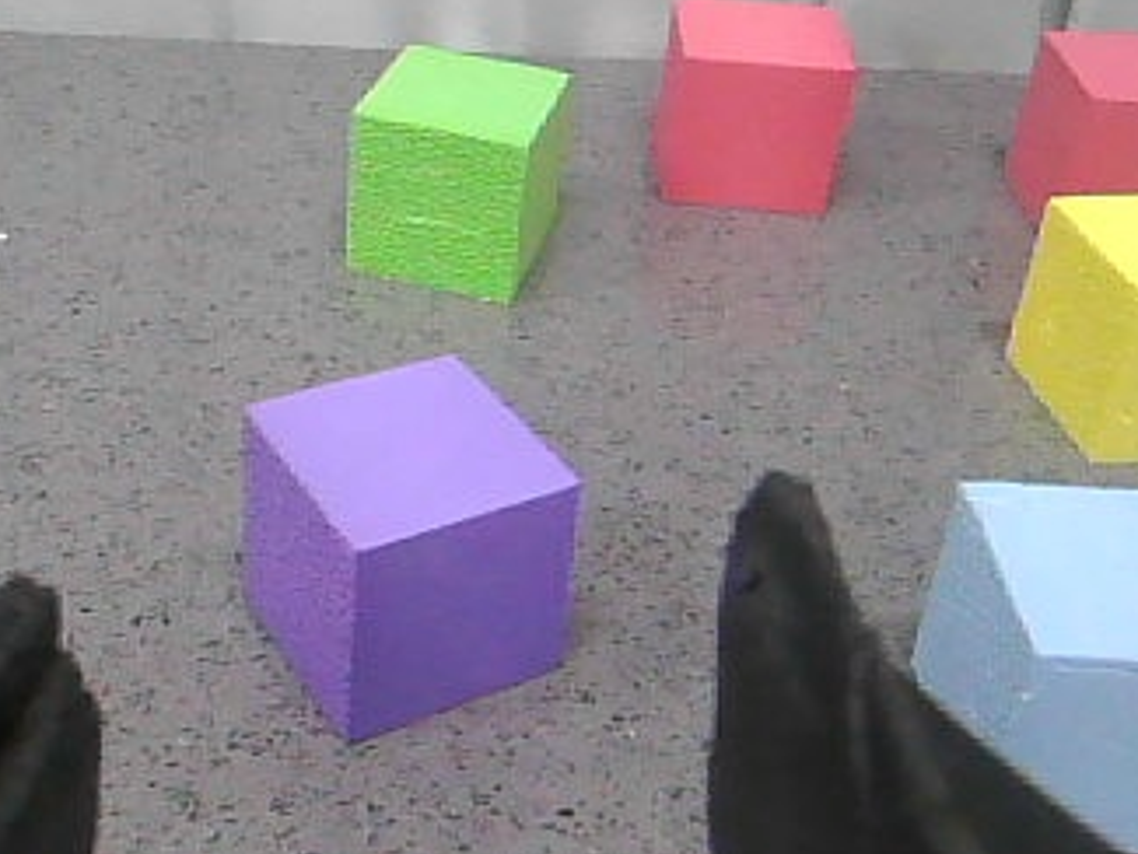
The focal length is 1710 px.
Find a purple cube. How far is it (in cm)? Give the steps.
Position in the image: (414, 516)
Edge pixels: (373, 377), (455, 703)
Span in the image = sqrt((455 - 373)**2 + (703 - 377)**2) = 336 px
Physical span ~ 8.1 cm
Depth = focal length * physical span / span in the image = 1710 * 8.1 / 336 = 41.2 cm
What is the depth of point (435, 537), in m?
0.381
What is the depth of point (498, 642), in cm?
41.0
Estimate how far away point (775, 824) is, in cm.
11.1
